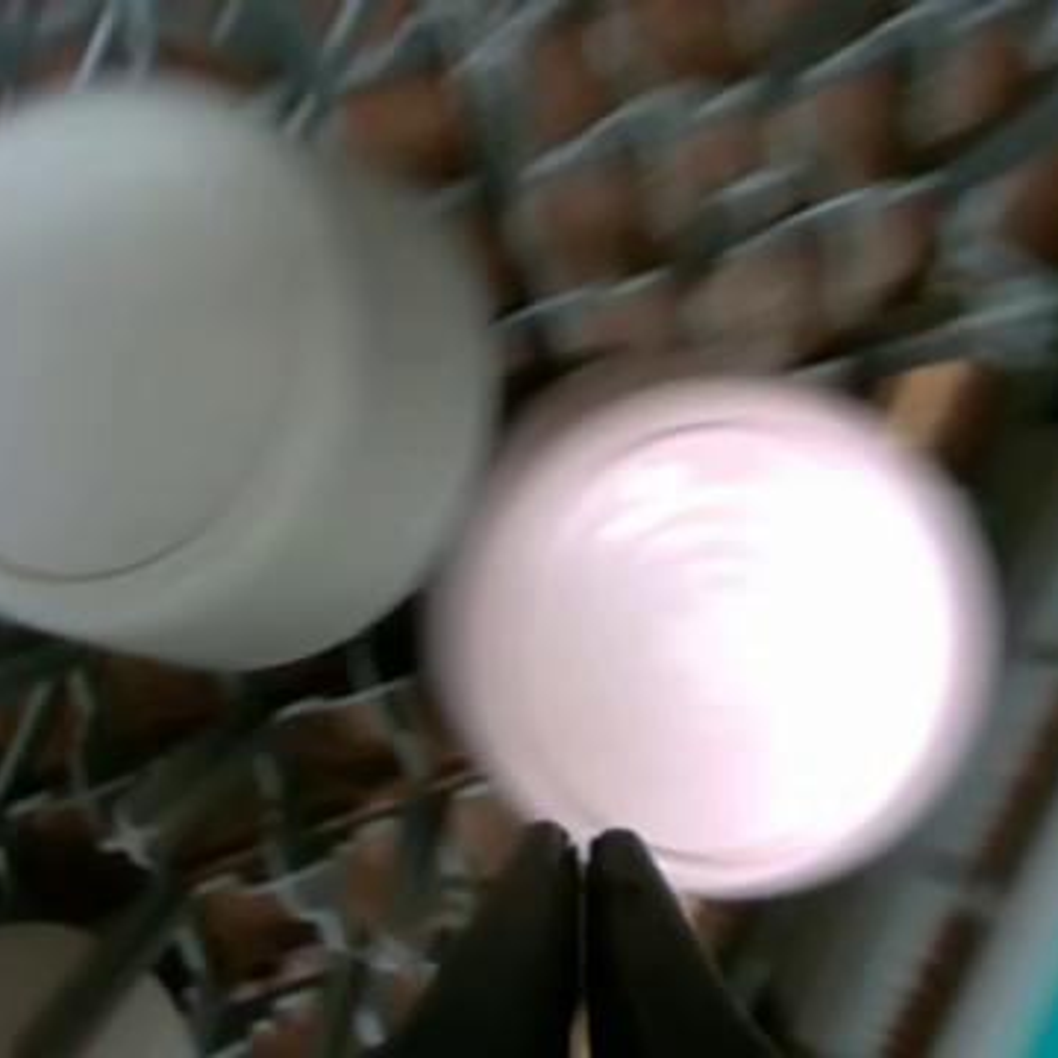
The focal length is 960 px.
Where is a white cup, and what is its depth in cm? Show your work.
Location: (180, 365)
Endpoints: (48, 628), (290, 144)
Size in pixels = √((290 − 48)² + (628 − 144)²) = 541 px
Real size ≈ 9.1 cm
Distance from the camera = focal length × real size / size in pixels = 960 × 9.1 / 541 = 16.1 cm
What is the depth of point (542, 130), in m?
0.243
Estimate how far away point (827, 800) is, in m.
0.179
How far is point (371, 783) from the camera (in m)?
0.257
